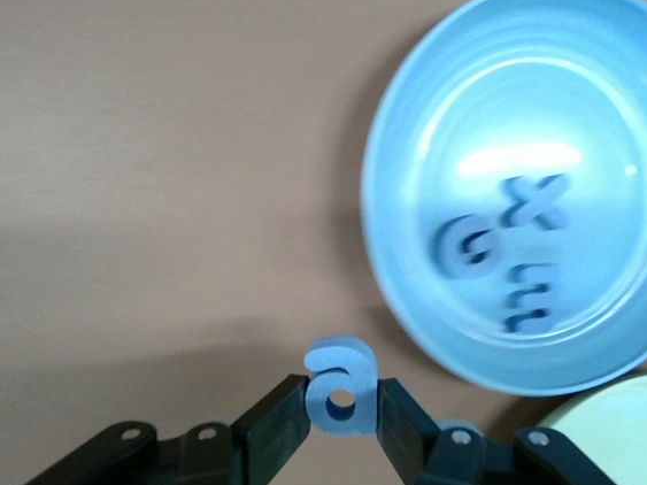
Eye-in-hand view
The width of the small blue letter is 2 centimeters.
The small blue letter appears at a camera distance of 14 centimeters.
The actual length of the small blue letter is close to 3 centimeters.
